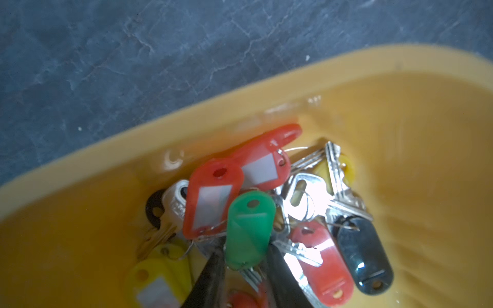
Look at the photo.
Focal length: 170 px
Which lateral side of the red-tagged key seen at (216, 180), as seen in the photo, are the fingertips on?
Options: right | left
right
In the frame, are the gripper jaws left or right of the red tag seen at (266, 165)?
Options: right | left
left
